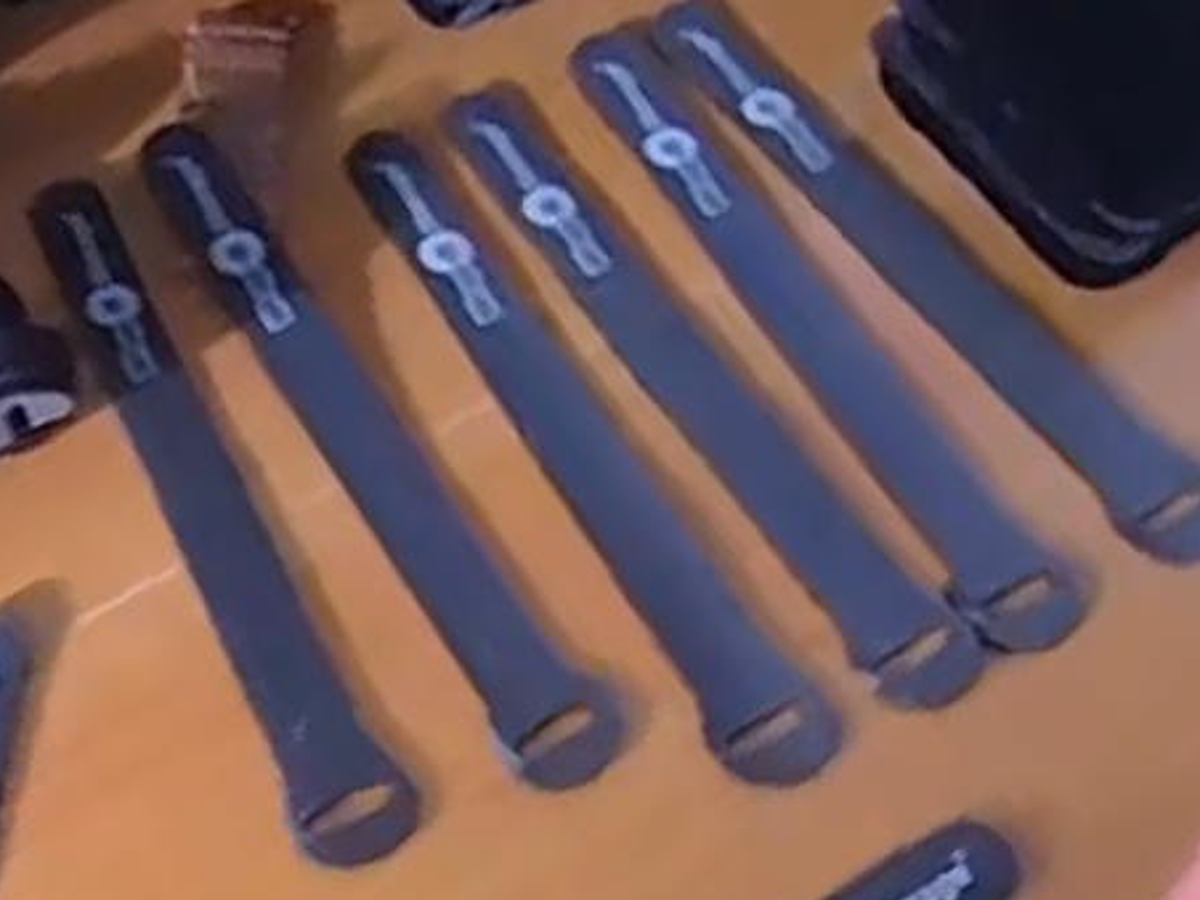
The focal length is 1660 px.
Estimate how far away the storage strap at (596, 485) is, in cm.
40.2
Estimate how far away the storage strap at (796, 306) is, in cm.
41.9
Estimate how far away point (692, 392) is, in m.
0.410
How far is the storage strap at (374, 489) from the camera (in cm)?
39.9
